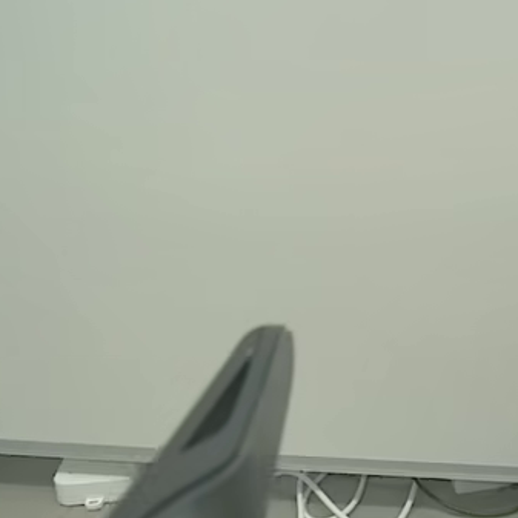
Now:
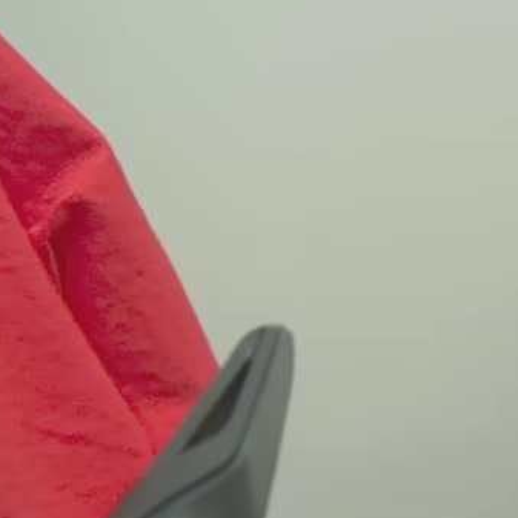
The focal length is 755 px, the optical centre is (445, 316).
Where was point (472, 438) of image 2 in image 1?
[453, 345]
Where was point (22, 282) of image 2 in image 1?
moved
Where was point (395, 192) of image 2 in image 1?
[377, 76]
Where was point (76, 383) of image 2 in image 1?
moved
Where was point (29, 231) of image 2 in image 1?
moved
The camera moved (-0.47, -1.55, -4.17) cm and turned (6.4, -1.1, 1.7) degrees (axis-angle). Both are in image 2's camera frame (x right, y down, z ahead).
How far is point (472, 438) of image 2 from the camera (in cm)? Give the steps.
Match in image 1: (453, 345)
Lens distortion: small
Without the rotation = (453, 345) rotated by (-6.4, 1.1, -1.7) degrees = (470, 430)
Parallax in y = 430 − 438 = -8 px, too small to triangulate
Estimated depth ≈ 77.9 cm
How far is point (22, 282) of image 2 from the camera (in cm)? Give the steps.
Match in image 1: it moved, so can't triangulate
Estimated depth ≈ 16.2 cm
